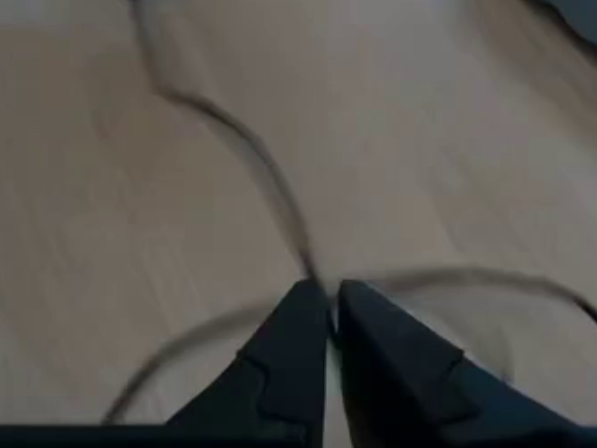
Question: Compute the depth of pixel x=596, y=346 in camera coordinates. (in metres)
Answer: 0.162 metres

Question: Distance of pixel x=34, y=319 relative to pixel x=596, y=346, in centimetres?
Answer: 15.5 centimetres

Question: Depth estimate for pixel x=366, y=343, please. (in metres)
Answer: 0.083 metres

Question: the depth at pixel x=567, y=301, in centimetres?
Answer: 16.8 centimetres

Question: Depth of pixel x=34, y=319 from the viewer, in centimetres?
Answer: 16.2 centimetres

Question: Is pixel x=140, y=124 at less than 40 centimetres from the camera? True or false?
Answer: True

